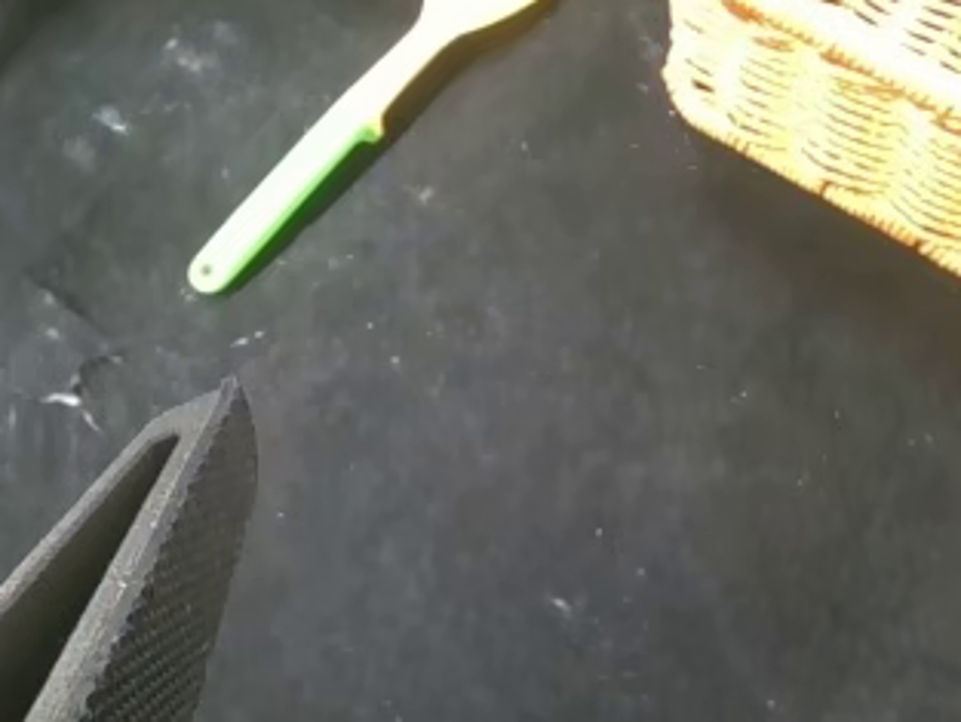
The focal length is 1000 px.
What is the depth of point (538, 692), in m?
0.27
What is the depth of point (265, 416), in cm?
30.9
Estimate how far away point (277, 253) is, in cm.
32.7
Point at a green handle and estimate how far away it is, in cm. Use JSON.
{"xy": [348, 127], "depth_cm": 32.5}
